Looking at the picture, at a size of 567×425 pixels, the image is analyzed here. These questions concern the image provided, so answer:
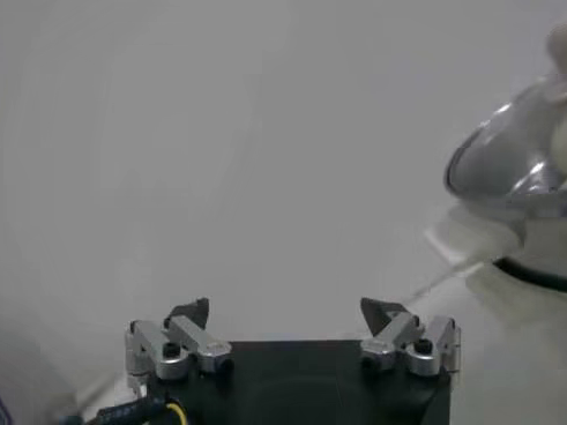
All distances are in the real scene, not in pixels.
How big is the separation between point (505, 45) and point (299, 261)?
43.4cm

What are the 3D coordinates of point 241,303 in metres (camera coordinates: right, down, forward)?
(-0.071, 0.153, 0.638)

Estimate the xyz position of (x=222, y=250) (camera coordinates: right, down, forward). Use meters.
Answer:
(-0.102, 0.062, 0.623)

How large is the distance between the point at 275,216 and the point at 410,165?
22.2 cm

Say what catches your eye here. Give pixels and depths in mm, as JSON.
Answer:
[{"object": "covered steamer", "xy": [516, 156], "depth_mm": 380}]

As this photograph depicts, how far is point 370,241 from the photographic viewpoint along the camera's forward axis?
61.8cm

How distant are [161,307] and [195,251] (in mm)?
120

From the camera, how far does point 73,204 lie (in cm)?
61.3

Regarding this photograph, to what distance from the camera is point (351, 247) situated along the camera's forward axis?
620 millimetres

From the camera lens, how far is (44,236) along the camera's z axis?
2.044 feet

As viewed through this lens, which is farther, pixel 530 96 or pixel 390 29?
pixel 390 29

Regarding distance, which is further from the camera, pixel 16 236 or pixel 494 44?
pixel 16 236

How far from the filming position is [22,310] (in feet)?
2.120

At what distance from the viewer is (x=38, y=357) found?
660 millimetres

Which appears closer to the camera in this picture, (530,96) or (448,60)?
(530,96)

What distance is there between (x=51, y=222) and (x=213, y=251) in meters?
0.280

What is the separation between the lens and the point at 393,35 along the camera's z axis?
56.2 centimetres

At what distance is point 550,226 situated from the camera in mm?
222
